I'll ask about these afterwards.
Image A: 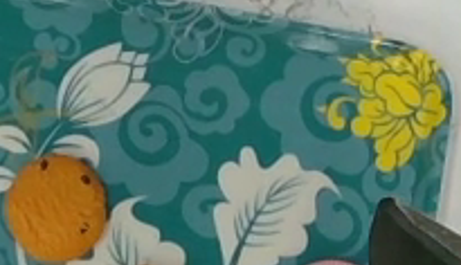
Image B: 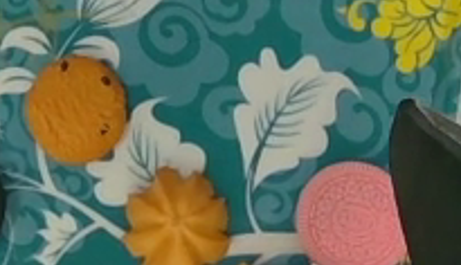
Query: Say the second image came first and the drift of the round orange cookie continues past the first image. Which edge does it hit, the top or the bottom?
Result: the bottom
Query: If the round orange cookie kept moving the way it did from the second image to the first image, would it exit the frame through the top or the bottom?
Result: the bottom
